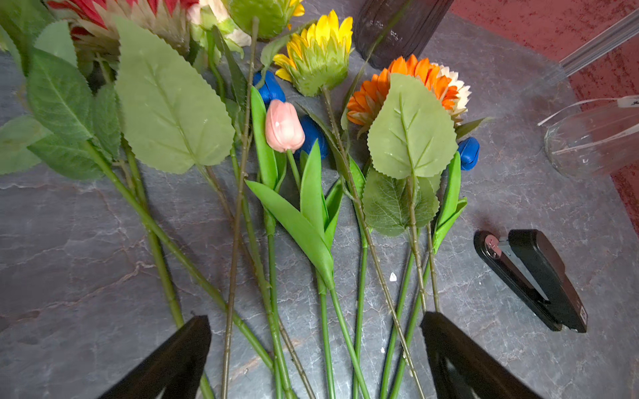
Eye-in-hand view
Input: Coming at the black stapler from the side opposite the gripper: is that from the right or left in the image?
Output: right
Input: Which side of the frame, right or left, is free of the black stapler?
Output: left
